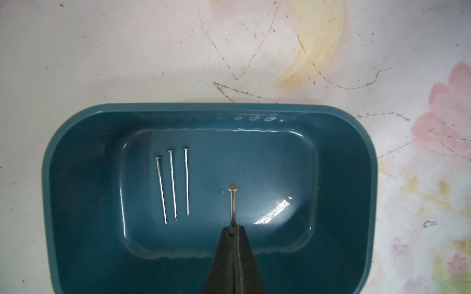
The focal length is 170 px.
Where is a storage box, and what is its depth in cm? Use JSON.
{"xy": [84, 193], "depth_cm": 13.8}
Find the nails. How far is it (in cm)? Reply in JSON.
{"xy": [172, 182], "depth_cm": 18.0}
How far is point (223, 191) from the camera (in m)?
0.18
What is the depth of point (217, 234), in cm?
18.9
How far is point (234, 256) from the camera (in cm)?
7.3
